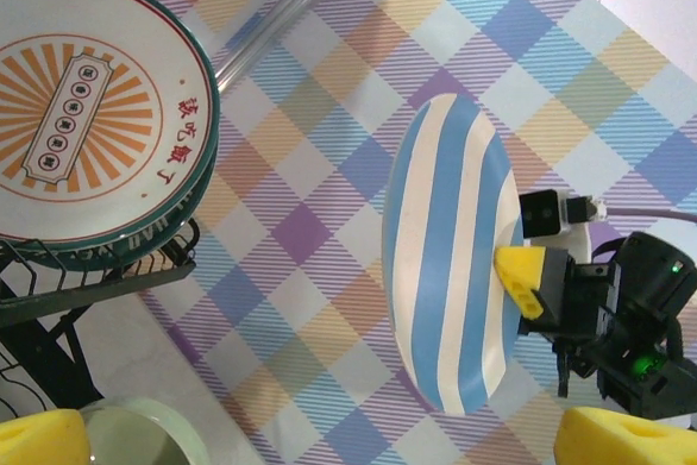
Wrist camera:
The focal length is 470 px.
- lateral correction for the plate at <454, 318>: right
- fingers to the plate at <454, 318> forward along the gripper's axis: 179 mm
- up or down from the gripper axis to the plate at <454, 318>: down
